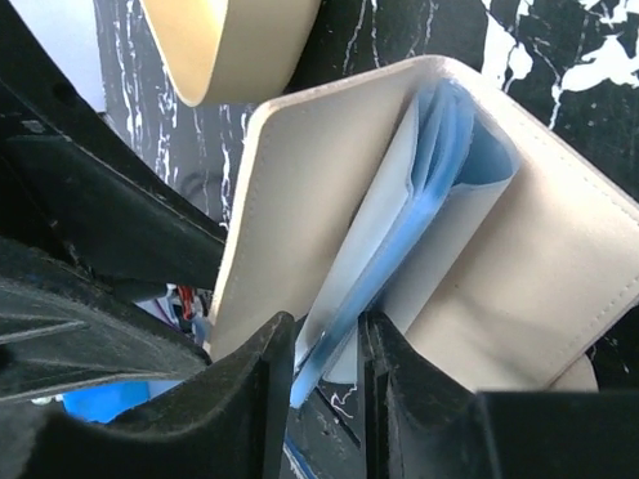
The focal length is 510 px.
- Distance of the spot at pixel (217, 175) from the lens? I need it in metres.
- 0.347 m
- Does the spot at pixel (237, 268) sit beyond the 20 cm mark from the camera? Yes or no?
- no
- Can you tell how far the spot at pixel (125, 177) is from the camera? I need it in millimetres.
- 155 mm
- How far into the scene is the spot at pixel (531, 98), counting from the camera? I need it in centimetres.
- 13.2 cm
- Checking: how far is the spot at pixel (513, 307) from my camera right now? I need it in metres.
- 0.138 m
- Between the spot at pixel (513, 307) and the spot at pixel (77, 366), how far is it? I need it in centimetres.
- 12.8 cm
